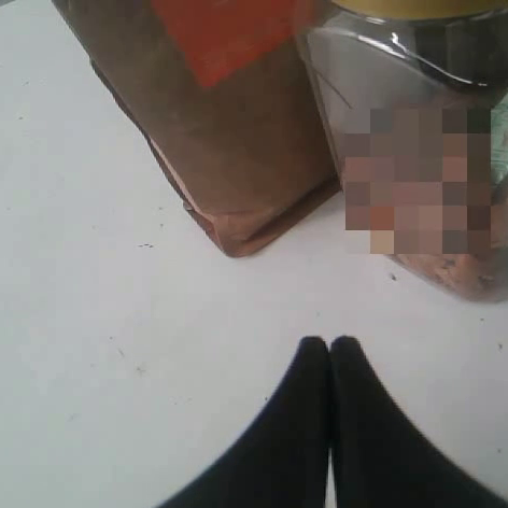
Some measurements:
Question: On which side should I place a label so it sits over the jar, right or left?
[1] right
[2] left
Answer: 1

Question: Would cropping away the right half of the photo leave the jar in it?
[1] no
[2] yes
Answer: 1

